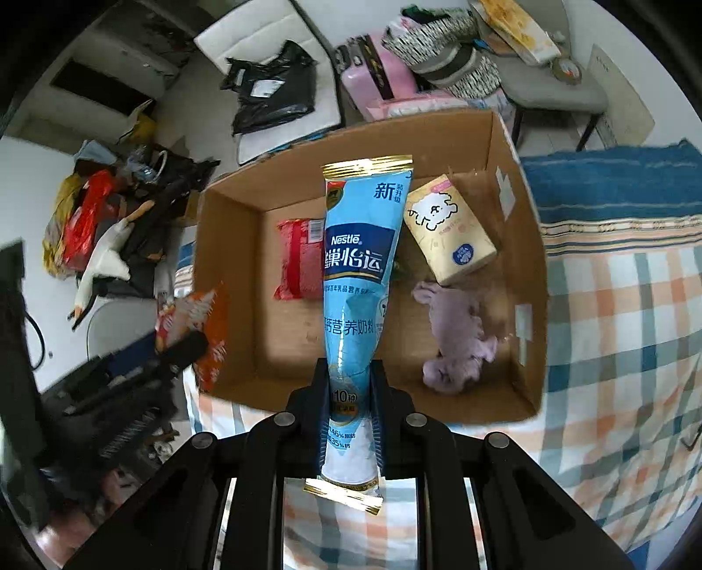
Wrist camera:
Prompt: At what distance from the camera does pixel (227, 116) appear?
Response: 158.3 centimetres

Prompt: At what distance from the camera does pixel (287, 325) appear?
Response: 34.1 centimetres

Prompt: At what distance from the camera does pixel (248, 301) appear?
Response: 35.1 centimetres

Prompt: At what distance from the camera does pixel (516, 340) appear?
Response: 21.8 centimetres

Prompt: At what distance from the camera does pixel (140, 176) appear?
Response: 132.8 centimetres

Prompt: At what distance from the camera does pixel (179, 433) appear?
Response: 154.6 centimetres

